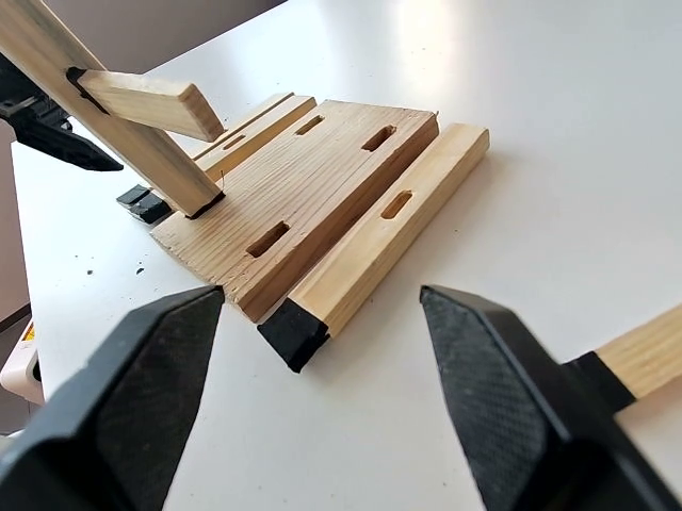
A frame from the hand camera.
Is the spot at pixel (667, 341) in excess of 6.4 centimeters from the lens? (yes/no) yes
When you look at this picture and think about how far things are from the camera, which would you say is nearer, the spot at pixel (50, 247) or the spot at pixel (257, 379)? the spot at pixel (257, 379)
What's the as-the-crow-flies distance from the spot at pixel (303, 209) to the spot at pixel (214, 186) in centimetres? 8.4 centimeters
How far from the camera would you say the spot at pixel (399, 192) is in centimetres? 20.7 centimeters
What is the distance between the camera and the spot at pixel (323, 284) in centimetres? 17.3 centimeters
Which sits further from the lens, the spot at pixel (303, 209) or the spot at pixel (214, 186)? the spot at pixel (214, 186)
